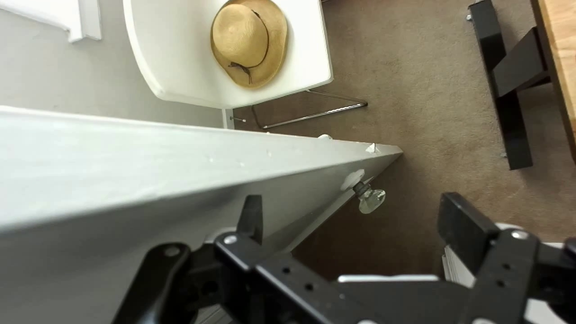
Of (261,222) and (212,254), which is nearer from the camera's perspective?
(212,254)

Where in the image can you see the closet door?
(179, 175)

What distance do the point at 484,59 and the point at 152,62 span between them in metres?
1.182

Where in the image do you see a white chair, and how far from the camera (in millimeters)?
[184,63], 1052 millimeters

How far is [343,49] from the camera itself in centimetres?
158.6

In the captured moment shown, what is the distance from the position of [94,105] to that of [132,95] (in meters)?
0.153

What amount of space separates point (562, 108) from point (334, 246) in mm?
1160

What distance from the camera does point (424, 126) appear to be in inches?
57.66

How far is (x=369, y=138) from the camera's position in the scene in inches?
61.34

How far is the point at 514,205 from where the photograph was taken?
4.445 feet

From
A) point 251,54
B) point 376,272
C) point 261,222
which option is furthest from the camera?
point 376,272

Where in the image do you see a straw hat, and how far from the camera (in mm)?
(247, 43), 1075 mm

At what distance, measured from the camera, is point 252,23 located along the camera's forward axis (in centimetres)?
107.9

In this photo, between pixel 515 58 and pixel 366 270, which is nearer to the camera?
pixel 515 58

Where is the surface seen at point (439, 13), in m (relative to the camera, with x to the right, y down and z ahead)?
(0.645, -0.651, 1.427)

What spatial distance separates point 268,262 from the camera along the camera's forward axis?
96 mm

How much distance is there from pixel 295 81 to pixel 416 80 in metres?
0.649

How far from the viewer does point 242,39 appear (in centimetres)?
107.1

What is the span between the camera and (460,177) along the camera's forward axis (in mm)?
1423

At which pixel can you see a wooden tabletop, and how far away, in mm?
[562, 40], 612 mm

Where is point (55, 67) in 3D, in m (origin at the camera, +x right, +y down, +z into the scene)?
(-0.649, -0.269, 0.915)
